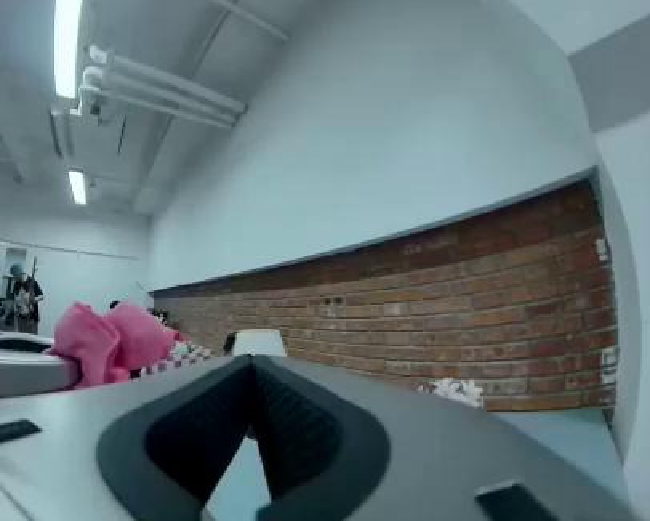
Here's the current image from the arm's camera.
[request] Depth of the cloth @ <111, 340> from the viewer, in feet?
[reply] 0.4
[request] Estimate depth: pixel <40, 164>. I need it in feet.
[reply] 5.6
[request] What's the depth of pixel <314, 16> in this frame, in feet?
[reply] 3.7
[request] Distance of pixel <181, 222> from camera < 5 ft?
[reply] No
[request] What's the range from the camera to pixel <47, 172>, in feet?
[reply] 6.2
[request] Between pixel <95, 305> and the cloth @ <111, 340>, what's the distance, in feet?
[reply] 15.1
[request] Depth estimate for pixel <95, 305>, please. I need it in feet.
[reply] 9.4
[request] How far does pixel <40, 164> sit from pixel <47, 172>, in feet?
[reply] 0.7
